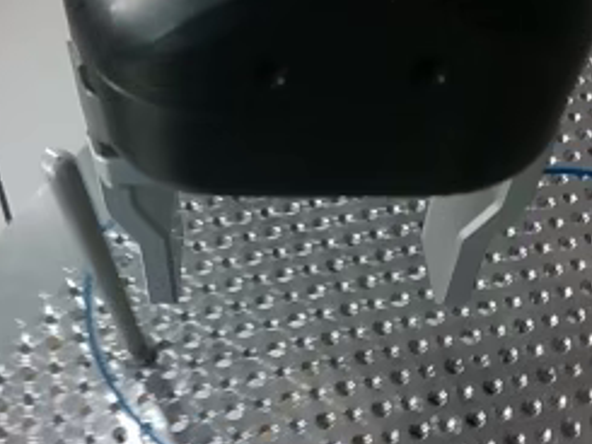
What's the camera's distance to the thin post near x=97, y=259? About 0.288 meters from the camera.
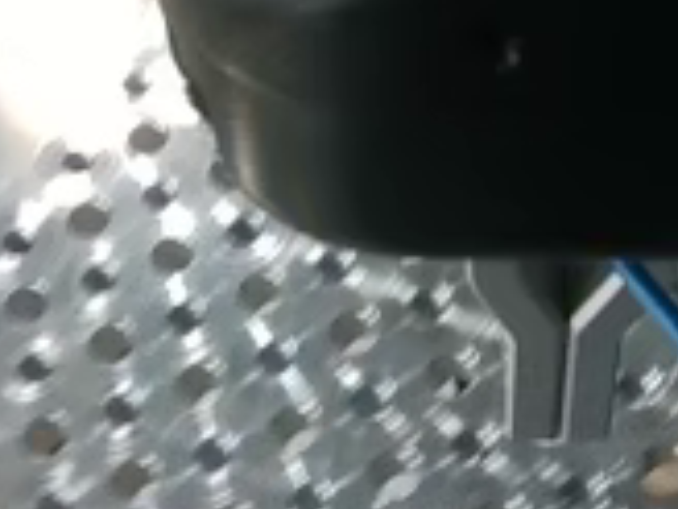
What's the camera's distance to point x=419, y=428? About 0.209 meters from the camera.
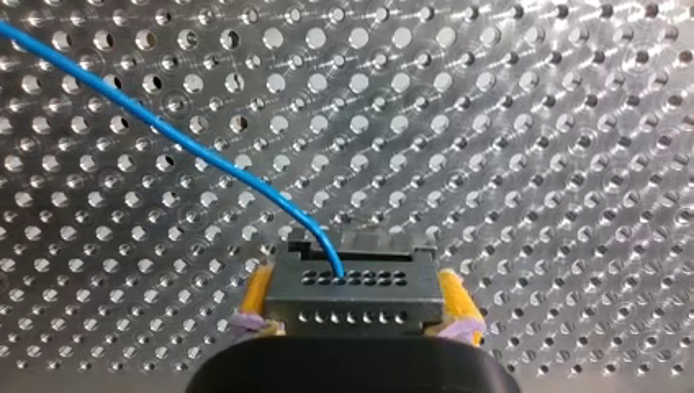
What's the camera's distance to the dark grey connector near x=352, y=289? About 0.140 meters from the camera.
